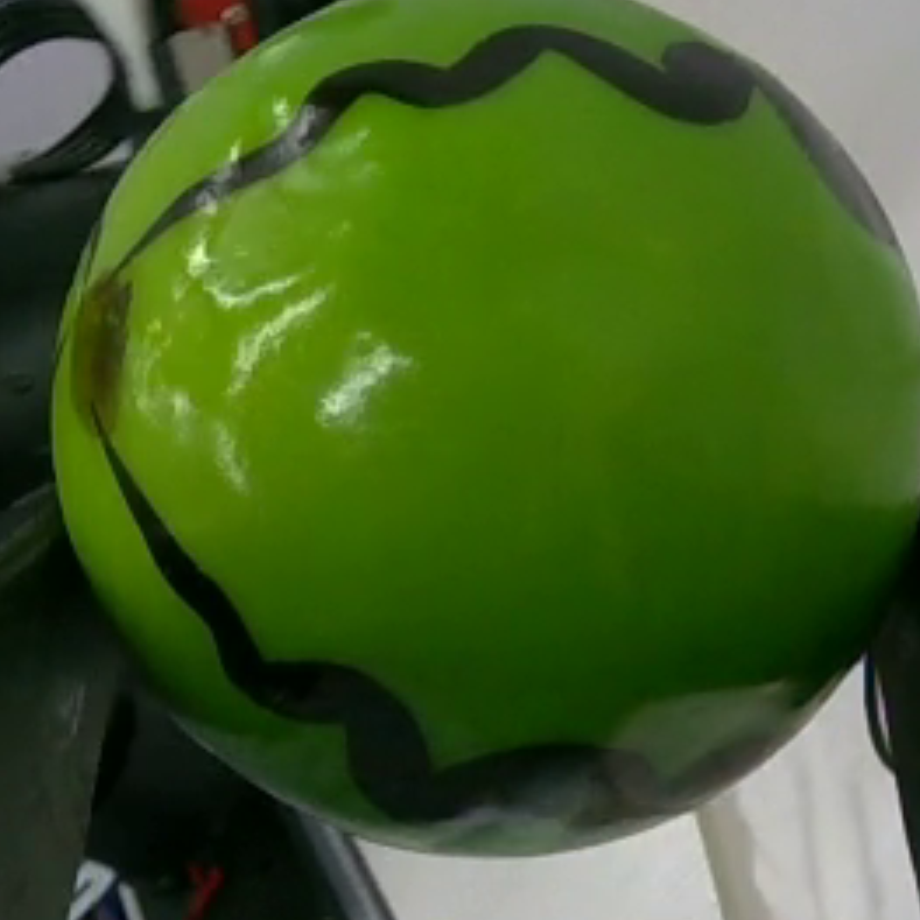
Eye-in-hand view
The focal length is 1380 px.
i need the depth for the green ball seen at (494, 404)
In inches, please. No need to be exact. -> 4 in
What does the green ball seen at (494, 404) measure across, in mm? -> 71 mm
